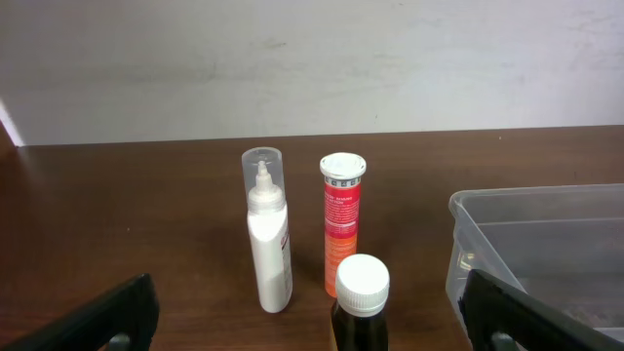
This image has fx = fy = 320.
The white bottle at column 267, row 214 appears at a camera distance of 24.4 centimeters.
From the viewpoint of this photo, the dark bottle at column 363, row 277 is 17.5 centimeters away.
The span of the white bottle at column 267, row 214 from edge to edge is 2.9 centimeters.
